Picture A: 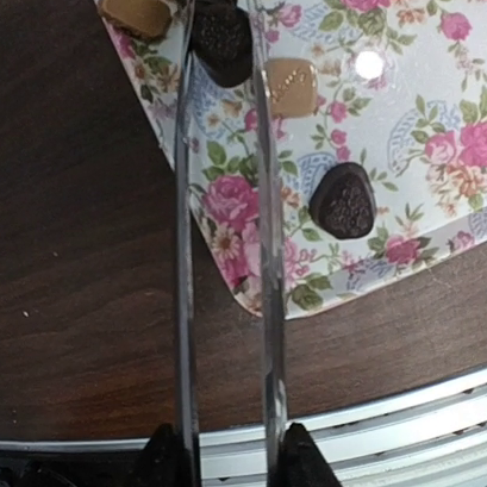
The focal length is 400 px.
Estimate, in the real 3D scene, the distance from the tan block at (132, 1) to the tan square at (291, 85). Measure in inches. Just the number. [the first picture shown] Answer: 3.2
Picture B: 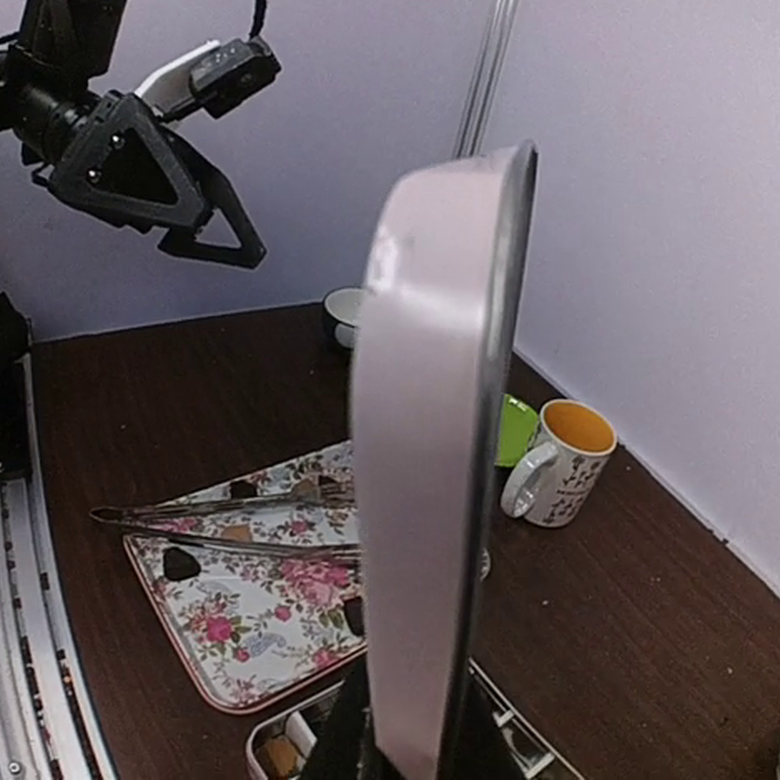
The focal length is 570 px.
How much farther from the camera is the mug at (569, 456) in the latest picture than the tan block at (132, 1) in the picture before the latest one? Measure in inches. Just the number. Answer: 15.0
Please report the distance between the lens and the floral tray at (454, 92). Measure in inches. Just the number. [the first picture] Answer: 6.1
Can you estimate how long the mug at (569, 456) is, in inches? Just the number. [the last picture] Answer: 5.6
